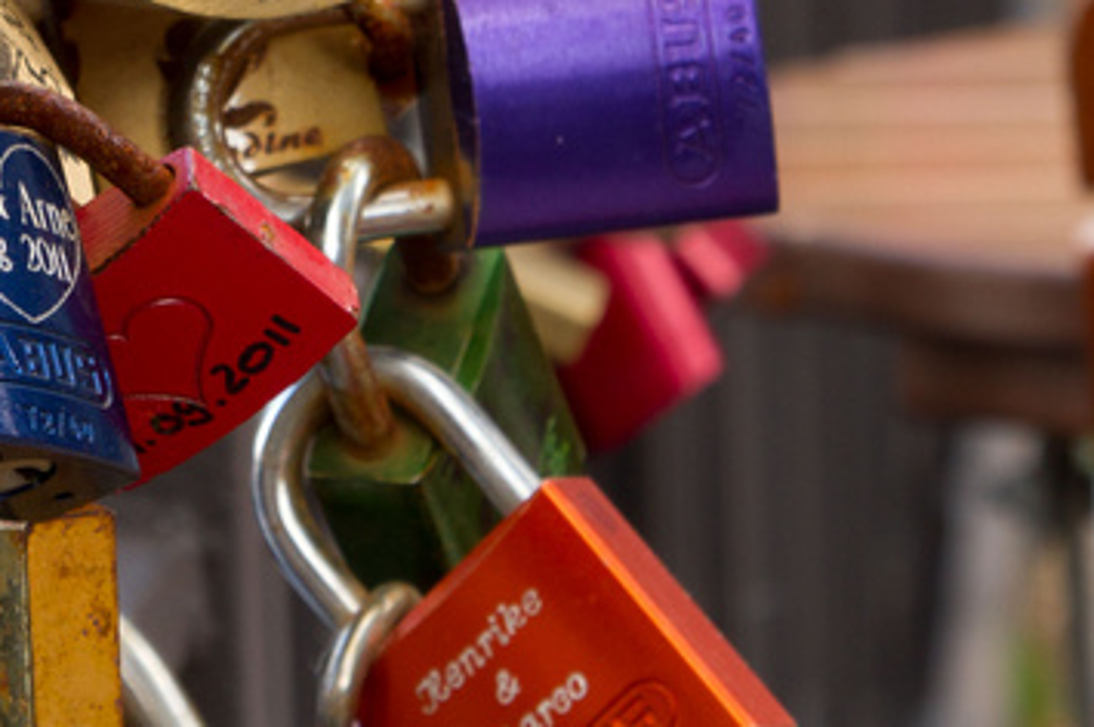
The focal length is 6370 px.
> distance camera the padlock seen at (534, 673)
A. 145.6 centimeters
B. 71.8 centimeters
B.
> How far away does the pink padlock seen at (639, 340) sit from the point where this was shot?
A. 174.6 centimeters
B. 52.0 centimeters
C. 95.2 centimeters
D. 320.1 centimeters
C.
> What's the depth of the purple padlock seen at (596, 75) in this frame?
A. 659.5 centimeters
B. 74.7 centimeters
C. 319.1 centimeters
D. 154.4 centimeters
B.
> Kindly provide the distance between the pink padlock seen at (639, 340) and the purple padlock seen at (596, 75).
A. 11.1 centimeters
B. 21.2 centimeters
B.
